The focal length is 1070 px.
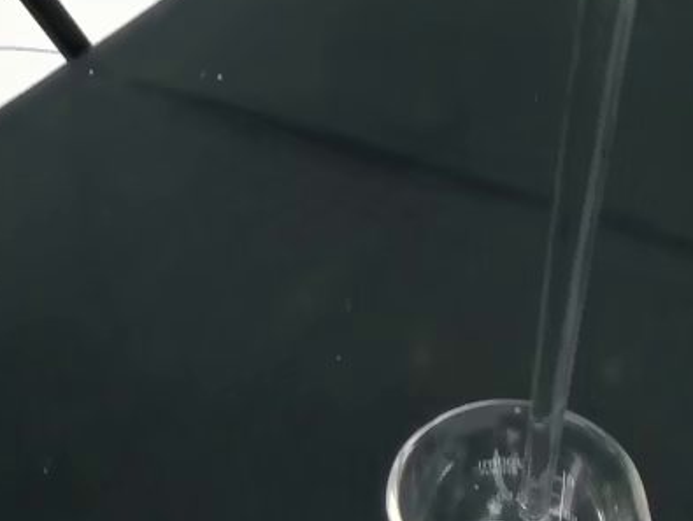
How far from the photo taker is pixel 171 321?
48.2 cm

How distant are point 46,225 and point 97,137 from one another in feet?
0.25

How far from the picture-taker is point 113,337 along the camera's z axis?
47.7 centimetres

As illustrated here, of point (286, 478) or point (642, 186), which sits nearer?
point (286, 478)

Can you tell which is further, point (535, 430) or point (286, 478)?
point (286, 478)

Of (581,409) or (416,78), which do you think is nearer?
(581,409)

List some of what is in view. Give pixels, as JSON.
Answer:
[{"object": "thin glass rod", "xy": [579, 207]}]

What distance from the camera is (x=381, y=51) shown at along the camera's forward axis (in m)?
0.65

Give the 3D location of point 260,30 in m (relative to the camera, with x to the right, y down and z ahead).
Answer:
(-0.054, -0.143, 0.676)

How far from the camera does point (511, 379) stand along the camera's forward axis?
17.44 inches

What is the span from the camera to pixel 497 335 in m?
0.46

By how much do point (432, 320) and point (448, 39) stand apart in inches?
9.54

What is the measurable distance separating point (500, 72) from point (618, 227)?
0.485 ft

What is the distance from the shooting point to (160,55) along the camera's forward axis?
662 millimetres

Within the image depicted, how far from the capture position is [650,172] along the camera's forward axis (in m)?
0.54

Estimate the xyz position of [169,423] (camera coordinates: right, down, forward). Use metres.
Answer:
(-0.073, 0.067, 0.436)

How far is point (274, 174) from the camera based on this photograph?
1.841ft

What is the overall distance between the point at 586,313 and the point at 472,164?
0.12m
